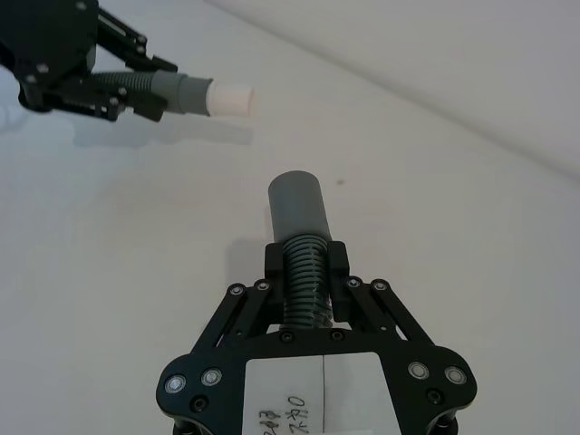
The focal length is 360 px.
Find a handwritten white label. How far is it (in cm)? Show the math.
Location: (308, 399)
Opposite edges: (245, 393), (389, 393)
Span in pixels = 389 - 245 = 144 px
Actual span ≈ 4.1 cm
Distance = focal length · actual span / span in pixels = 360 · 4.1 / 144 = 10.2 cm
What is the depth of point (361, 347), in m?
0.114
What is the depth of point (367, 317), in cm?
13.8
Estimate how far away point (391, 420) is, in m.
0.095
